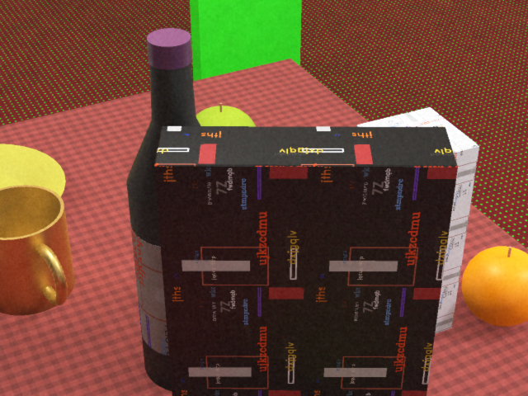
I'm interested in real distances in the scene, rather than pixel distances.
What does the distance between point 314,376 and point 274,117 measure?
1.739 ft

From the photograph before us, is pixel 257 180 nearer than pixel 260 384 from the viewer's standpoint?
Yes

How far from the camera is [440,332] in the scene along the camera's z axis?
2.736 feet

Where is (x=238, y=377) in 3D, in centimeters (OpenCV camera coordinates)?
(-1.9, 13.0, 67.8)

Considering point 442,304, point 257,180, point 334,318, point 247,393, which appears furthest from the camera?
point 442,304

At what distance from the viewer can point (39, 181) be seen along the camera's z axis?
3.343ft

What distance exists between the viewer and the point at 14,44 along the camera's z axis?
3.114 meters

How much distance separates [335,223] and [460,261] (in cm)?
23.2

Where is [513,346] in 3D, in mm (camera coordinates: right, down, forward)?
(218, 130, 820)

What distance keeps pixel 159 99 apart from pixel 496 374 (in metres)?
0.374

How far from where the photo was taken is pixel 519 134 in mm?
2627

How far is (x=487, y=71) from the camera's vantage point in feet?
9.672

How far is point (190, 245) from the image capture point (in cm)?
61.1

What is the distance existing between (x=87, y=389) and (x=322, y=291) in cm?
25.4

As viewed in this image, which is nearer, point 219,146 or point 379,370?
point 219,146

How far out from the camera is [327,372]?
67.5 centimetres

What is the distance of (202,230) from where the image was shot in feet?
1.983
